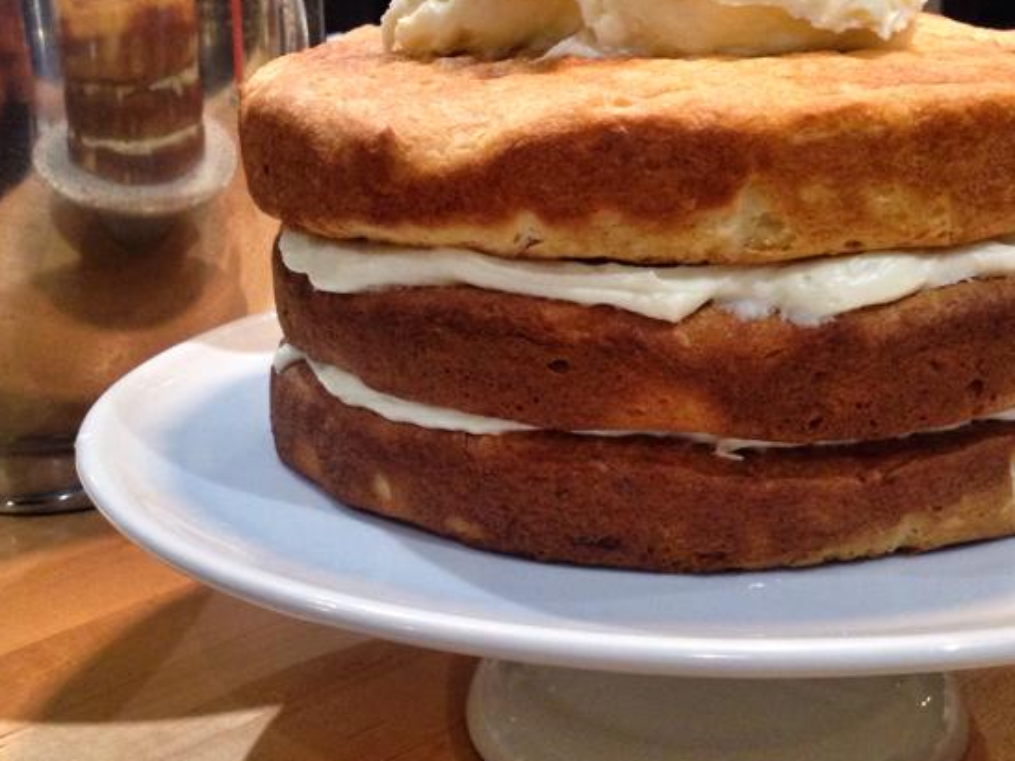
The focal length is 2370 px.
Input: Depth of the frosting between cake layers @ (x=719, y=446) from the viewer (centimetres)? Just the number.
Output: 51.6
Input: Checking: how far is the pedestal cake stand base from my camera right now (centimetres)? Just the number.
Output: 55.2
